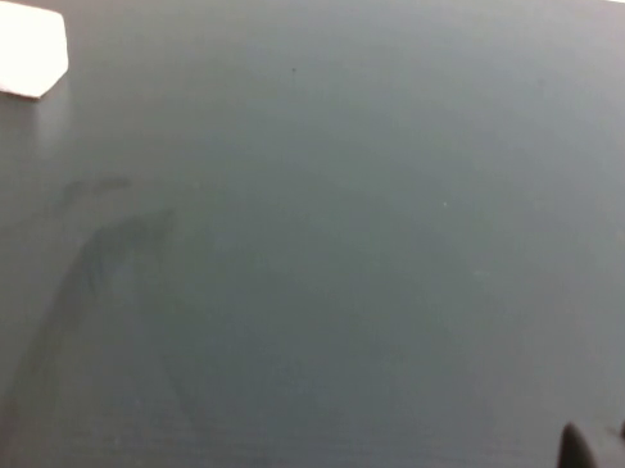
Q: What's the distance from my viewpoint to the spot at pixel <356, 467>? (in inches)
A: 8.5 inches.
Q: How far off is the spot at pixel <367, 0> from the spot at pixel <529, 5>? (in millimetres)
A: 110 millimetres.
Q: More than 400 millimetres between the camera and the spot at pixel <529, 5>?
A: Yes.
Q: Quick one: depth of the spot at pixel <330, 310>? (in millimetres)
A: 261 millimetres.
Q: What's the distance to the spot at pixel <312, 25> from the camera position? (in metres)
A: 0.437 metres.
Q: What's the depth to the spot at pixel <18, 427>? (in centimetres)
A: 20.7 centimetres.
